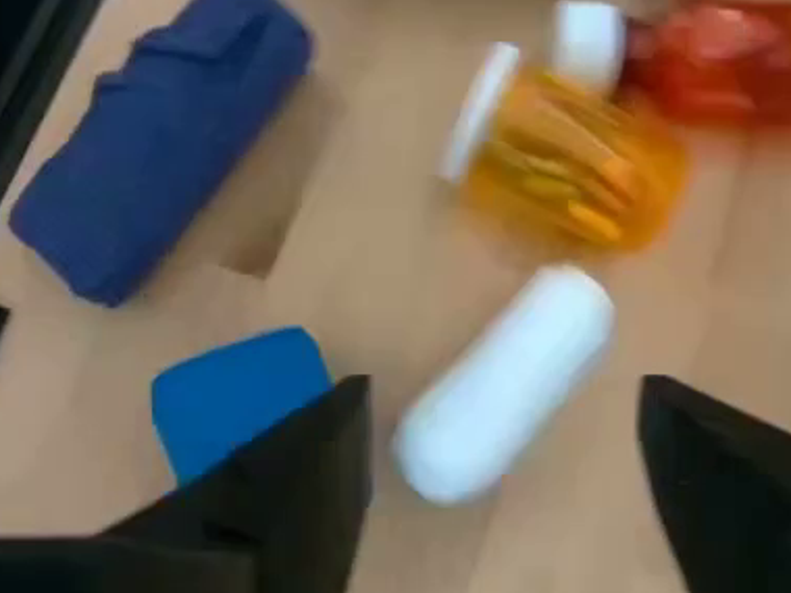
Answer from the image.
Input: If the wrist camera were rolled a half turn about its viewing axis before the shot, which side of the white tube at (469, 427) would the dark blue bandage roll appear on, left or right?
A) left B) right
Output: B)
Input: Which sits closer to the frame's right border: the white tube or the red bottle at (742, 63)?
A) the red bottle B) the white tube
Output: A)
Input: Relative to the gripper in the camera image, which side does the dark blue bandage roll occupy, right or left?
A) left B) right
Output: A)
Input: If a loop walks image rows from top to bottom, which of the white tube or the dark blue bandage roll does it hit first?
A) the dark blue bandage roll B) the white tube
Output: A)
